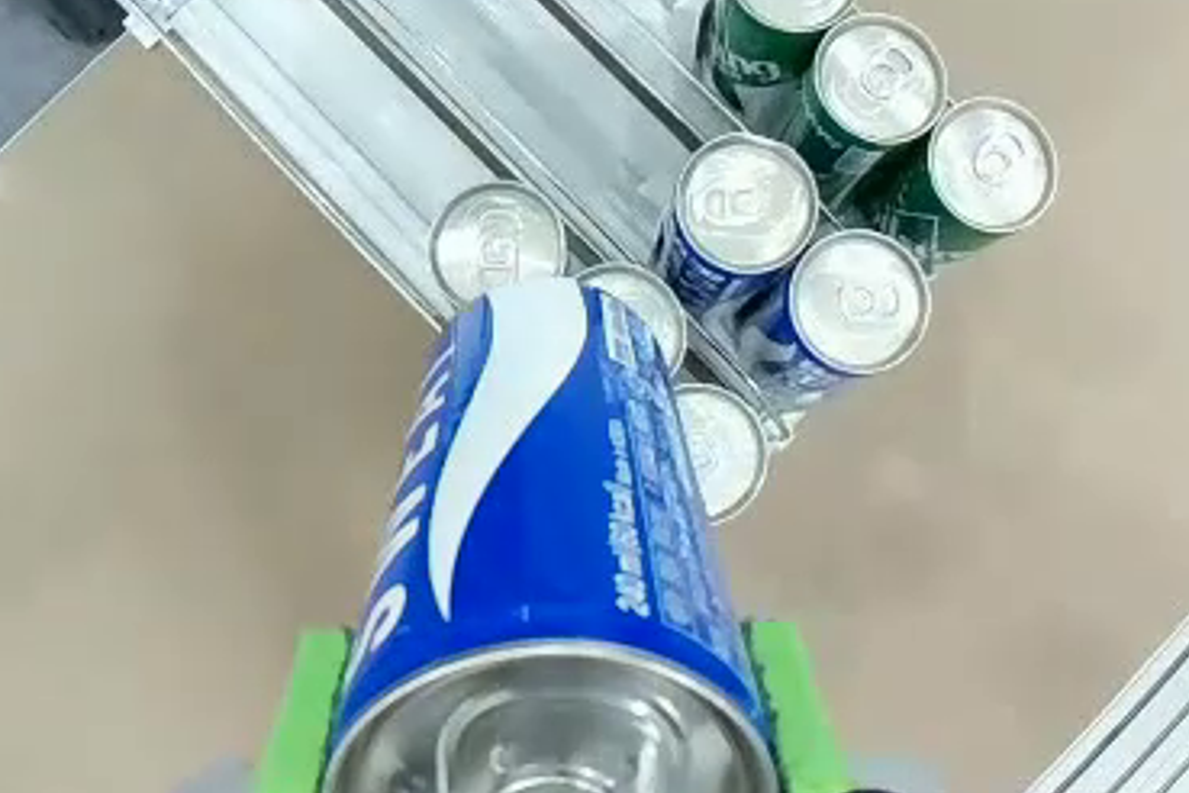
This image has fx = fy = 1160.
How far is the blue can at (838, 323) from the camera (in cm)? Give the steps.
True span ≈ 4.7 cm
Opposite edges: (790, 271), (879, 368)
Apparent span = √((879 - 790)² + (368 - 271)²) = 132 px
Depth = focal length × true span / apparent span = 1160 × 4.7 / 132 = 41.3 cm
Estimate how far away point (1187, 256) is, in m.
0.542
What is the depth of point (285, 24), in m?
0.561
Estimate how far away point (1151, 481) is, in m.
0.529
